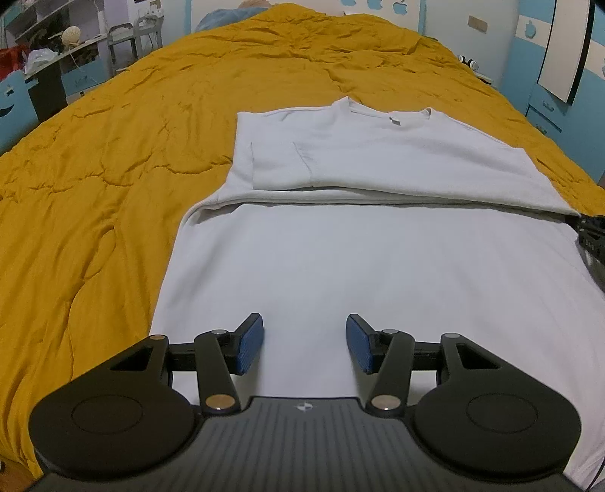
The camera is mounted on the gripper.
I want to know how far the point at (393,432) is from the camera.
=> 0.050 m.
Distance of the point at (390,112) from the lens?
=> 0.481 m.
The point at (314,85) or the point at (391,49): which one is farther away from the camera?
=> The point at (391,49).
I need the actual distance from the point at (117,89) to the point at (391,49), not the on-screen one.
=> 1.165 m.
Looking at this photo, would you say the point at (117,89) is nearer to the camera than the point at (175,171)? True or false?
=> False.
